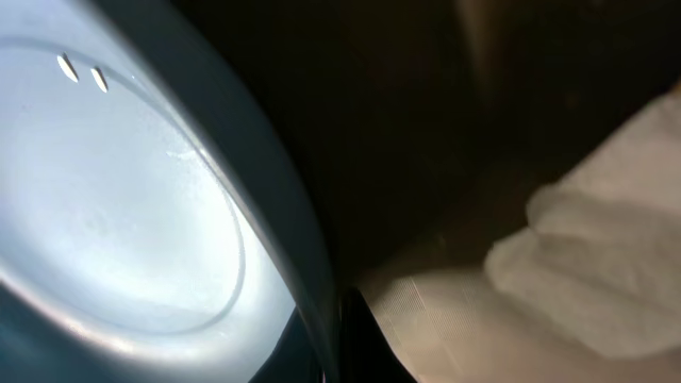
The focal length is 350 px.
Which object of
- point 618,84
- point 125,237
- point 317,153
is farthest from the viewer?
point 125,237

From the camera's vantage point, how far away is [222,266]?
4.48 inches

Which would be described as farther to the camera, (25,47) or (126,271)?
(126,271)

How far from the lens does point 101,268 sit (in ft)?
0.441

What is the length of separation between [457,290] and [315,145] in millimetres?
53

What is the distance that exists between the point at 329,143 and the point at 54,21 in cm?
7.4

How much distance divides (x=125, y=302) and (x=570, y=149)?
6.36 inches

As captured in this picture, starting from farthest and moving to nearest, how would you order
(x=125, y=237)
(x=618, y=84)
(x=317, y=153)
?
(x=125, y=237), (x=317, y=153), (x=618, y=84)

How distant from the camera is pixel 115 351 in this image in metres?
0.151

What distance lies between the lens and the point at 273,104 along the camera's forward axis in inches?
3.36

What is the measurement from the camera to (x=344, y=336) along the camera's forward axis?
0.075m

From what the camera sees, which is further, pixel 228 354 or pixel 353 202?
pixel 228 354

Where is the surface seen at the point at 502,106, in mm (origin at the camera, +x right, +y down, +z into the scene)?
(33, -16, 68)

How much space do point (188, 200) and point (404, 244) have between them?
2.54 inches

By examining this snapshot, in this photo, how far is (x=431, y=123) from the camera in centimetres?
7.5

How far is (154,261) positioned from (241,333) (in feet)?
0.133

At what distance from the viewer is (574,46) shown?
0.060 metres

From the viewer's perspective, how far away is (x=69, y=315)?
152mm

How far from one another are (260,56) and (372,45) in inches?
1.08

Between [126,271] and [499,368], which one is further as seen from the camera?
[126,271]

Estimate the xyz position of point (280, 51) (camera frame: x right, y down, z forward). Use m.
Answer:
(-0.013, -0.032, 0.079)

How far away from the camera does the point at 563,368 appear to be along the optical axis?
0.088 m

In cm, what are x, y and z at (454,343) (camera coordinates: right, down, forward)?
(3.3, 4.3, 9.7)
